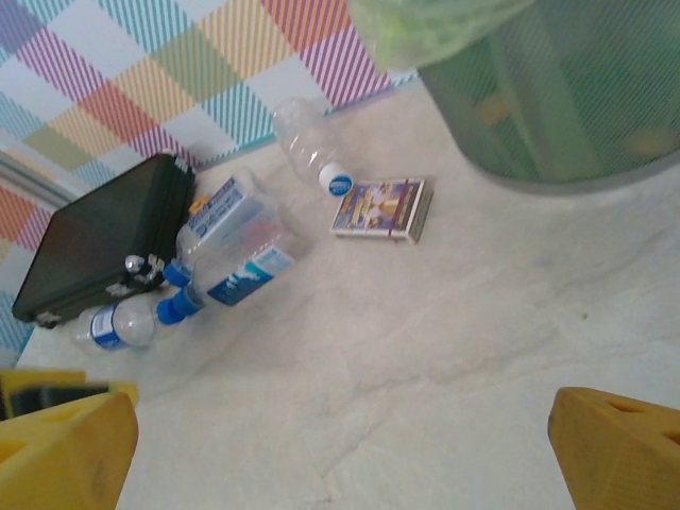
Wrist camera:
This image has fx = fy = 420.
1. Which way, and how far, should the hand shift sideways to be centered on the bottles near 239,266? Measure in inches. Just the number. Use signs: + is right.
-3.8
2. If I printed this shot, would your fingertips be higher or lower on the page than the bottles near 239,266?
Lower
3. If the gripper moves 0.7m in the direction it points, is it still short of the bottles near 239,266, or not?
Nope
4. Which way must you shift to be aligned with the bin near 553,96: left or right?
right
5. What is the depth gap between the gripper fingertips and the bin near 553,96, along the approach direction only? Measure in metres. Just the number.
0.189
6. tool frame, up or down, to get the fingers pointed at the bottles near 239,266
down
